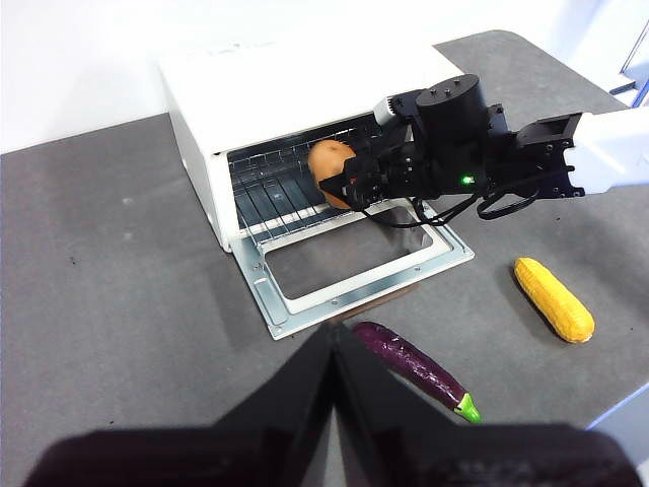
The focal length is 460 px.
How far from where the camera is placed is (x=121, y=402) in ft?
1.686

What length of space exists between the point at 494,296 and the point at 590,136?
0.948 ft

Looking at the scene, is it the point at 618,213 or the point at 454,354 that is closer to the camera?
the point at 454,354

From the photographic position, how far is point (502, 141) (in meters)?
0.438

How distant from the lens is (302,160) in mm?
726

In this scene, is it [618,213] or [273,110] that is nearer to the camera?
[273,110]

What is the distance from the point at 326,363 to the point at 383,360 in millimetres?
447

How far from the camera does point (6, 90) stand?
2.257 feet

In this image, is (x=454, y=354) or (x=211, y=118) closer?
(x=211, y=118)

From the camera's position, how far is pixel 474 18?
1065mm

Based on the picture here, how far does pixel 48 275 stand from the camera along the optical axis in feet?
2.011

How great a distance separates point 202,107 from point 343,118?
0.524 feet

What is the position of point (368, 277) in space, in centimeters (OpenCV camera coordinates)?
(4.6, 4.2, 58.2)

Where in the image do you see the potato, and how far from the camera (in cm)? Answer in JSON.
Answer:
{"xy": [330, 170], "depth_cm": 59.1}

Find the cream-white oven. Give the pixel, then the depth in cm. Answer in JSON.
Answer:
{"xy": [295, 91], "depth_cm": 54.8}

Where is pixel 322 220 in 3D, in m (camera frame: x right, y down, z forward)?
(-0.013, -0.033, 0.644)

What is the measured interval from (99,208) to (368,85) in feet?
1.428

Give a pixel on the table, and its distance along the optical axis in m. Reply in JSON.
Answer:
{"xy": [123, 294], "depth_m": 0.601}

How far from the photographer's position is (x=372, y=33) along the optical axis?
0.641m

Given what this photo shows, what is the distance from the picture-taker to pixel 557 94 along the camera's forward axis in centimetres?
93.5
